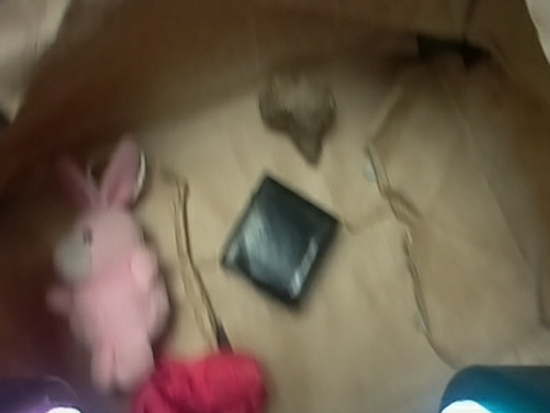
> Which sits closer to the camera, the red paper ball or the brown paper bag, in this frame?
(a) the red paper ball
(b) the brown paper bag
(a)
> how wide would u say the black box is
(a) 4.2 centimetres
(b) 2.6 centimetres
(a)
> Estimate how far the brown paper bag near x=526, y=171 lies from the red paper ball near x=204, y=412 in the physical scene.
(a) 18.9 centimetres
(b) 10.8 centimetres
(a)
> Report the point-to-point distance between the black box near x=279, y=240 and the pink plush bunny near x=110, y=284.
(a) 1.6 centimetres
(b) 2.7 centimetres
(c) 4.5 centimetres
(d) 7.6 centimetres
(d)
